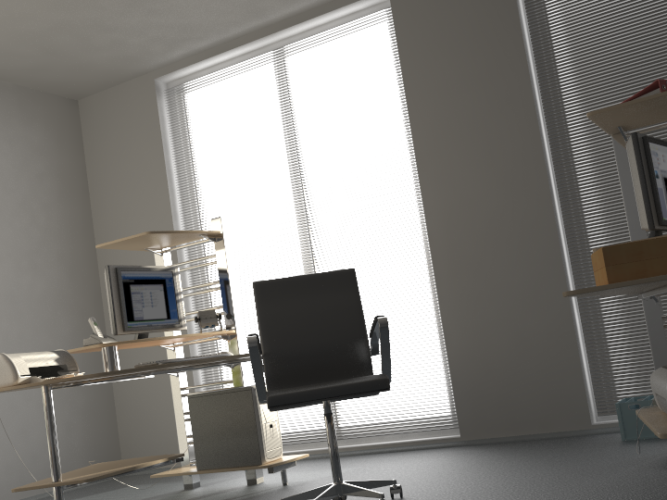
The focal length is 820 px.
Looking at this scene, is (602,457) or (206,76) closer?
(602,457)

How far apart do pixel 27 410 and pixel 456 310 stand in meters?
3.02

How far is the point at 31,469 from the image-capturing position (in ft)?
18.4

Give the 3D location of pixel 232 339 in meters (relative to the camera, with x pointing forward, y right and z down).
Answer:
(4.78, -0.58, 0.52)

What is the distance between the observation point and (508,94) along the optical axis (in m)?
4.91

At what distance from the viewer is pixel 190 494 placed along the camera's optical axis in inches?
183

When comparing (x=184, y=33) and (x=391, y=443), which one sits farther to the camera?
(x=184, y=33)

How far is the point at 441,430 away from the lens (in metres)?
5.09

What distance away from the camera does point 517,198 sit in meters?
4.85

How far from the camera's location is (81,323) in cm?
626

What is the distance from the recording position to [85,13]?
205 inches

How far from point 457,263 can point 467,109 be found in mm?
942

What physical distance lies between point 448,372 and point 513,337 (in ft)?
1.65

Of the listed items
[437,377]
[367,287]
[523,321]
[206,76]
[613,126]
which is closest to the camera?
[613,126]

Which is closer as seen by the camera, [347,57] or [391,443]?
[391,443]

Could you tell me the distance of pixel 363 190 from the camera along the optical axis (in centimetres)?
558

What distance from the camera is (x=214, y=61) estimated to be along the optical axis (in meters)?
6.13

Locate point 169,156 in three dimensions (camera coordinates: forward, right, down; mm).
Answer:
(6270, -1240, -701)

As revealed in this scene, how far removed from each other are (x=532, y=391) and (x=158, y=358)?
112 inches

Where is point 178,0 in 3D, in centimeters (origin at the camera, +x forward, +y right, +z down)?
(522, -97, -156)

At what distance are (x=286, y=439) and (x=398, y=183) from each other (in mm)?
1915

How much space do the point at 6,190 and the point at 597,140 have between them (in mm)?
4024

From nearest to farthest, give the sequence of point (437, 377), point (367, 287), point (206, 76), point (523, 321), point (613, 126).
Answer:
point (613, 126) < point (523, 321) < point (437, 377) < point (367, 287) < point (206, 76)
